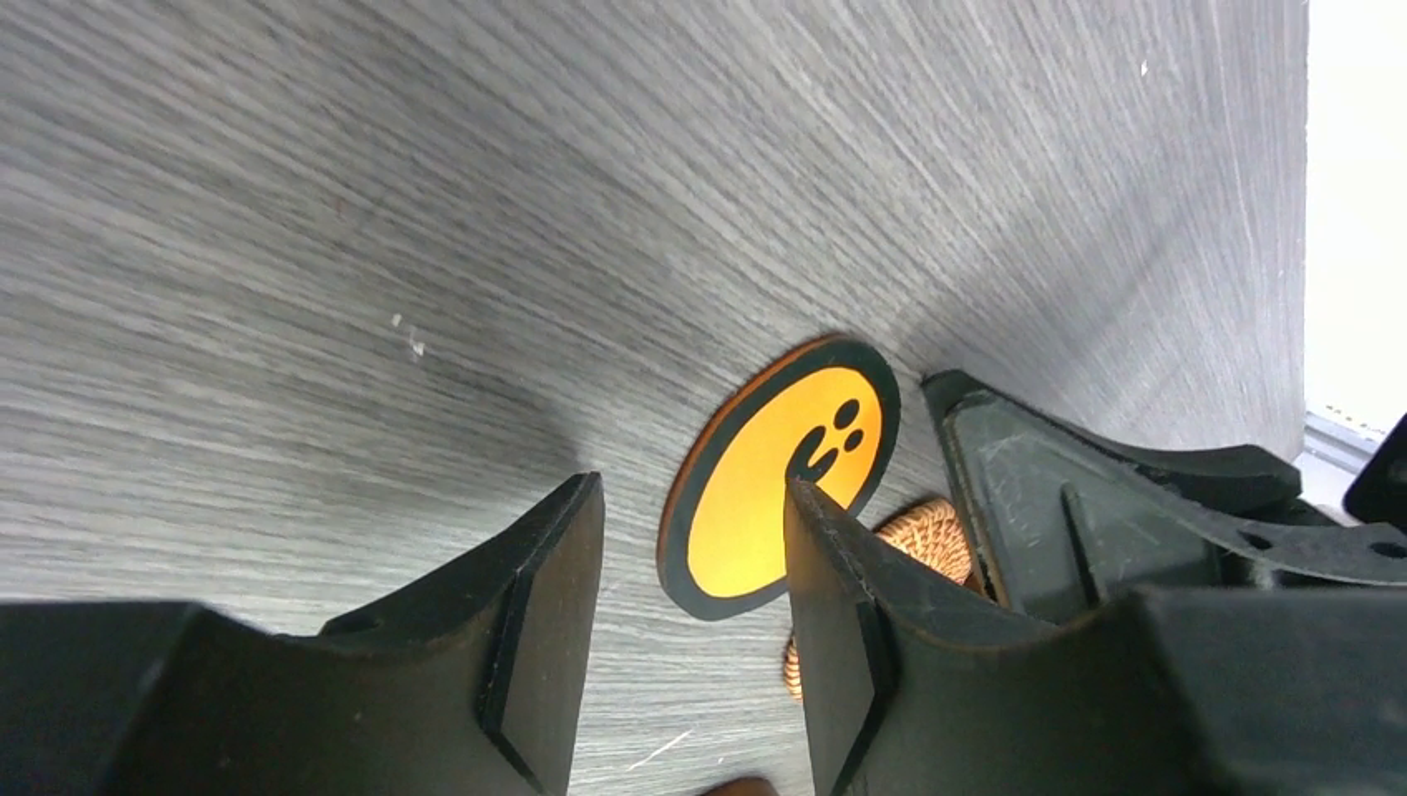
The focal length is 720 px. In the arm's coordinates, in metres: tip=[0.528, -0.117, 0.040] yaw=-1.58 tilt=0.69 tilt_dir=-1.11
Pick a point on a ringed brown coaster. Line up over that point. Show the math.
Ringed brown coaster: pixel (921, 531)
Spot straight below the gripper: (642, 446)
Gap right in the picture ~ 0.108 m
Gap up in the picture ~ -0.081 m
Picture right, in the arm's axes = (cos(yaw), sin(yaw)) = (cos(-1.58), sin(-1.58)) = (-0.009, -1.000)
Picture up, in the arm's axes = (-sin(yaw), cos(yaw)) = (1.000, -0.009)
Move = gap right * picture right + gap up * picture up = 0.108 * (-0.009, -1.000) + (-0.081) * (1.000, -0.009) = (-0.082, -0.107) m
Goal = tip + move = (0.528, -0.117) + (-0.082, -0.107) = (0.446, -0.224) m
Distance to move = sqrt((-0.082)**2 + (-0.107)**2) = 0.135 m
Already lined up (within 0.02 m)? 0.135 >= 0.02, so no
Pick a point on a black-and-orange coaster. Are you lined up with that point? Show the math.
Black-and-orange coaster: pixel (808, 423)
Spot straight below the gripper: (642, 446)
Gap right in the picture ~ 0.049 m
Gap up in the picture ~ -0.012 m, after correcting for the viewing angle (in raw pixels, the point is above the landing spot)
Picture right, in the arm's axes = (cos(yaw), sin(yaw)) = (cos(-1.58), sin(-1.58)) = (-0.009, -1.000)
Picture up, in the arm's axes = (-sin(yaw), cos(yaw)) = (1.000, -0.009)
Move = gap right * picture right + gap up * picture up = 0.049 * (-0.009, -1.000) + (-0.012) * (1.000, -0.009) = (-0.012, -0.049) m
Goal = tip + move = (0.528, -0.117) + (-0.012, -0.049) = (0.516, -0.166) m
Distance to move = sqrt((-0.012)**2 + (-0.049)**2) = 0.050 m
Lined up (within 0.02 m)? 0.050 >= 0.02, so no
